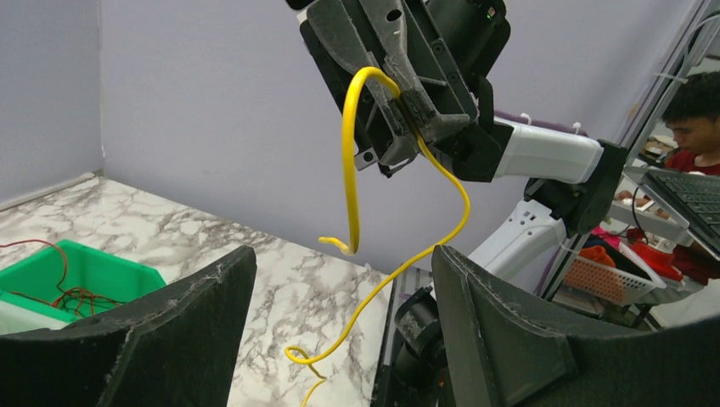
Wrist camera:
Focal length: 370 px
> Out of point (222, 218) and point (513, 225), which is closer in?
Point (513, 225)
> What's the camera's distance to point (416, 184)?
Roughly 76.1 cm
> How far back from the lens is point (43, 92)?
Roughly 67.8 cm
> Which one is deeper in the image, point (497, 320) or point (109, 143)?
Point (109, 143)
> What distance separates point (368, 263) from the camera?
Roughly 85.0 cm
